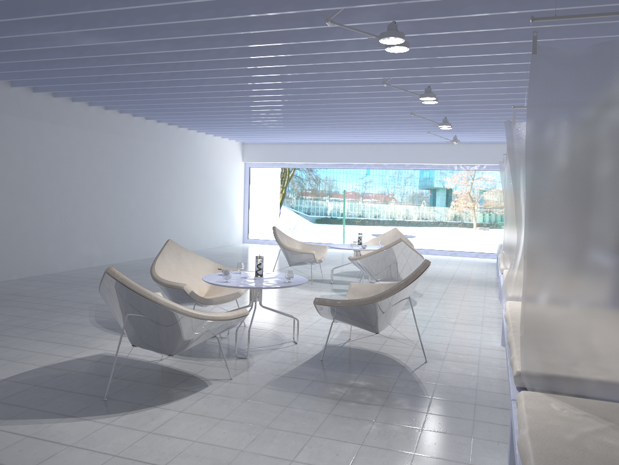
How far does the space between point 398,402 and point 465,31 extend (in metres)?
2.73

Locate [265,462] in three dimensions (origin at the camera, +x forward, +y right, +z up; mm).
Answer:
(2375, -194, -1019)

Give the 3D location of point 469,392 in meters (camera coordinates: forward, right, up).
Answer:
(3.35, 1.00, -0.99)

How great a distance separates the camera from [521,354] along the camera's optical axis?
7.73 feet

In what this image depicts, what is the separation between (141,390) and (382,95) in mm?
4764

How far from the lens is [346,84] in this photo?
6103mm

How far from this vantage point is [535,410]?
2035 mm

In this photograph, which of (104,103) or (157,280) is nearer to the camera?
(157,280)

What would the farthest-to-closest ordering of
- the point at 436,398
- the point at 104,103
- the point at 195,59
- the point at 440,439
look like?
1. the point at 104,103
2. the point at 195,59
3. the point at 436,398
4. the point at 440,439

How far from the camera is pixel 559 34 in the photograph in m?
4.12

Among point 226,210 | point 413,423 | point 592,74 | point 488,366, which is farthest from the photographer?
point 226,210

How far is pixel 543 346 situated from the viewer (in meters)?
2.34

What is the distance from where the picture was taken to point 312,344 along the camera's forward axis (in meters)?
4.33

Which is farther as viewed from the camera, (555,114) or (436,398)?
(436,398)

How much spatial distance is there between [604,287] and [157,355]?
2.94 m

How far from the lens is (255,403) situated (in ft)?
10.0

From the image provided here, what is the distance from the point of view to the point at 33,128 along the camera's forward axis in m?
7.15

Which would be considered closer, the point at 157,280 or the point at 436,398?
the point at 436,398

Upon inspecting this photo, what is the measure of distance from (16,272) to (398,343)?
5266 mm

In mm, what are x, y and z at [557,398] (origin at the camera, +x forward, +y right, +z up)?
(2170, 1002, -669)

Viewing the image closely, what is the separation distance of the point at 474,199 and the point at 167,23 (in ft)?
33.4

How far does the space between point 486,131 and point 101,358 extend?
7906mm

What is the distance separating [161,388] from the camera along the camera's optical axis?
3.24 metres
